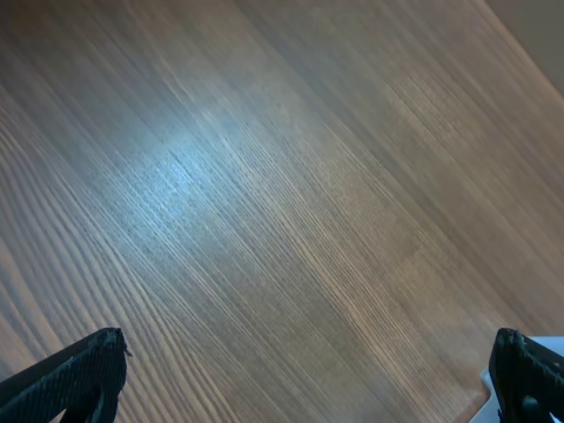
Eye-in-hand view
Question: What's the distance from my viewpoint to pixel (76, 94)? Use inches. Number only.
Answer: 13.9

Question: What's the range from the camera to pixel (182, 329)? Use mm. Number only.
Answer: 321

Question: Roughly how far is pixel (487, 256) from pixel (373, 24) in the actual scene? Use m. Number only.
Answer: 0.282

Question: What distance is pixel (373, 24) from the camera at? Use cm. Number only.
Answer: 41.9

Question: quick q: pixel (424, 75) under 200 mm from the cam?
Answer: Nope

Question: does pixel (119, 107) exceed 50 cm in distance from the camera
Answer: Nope

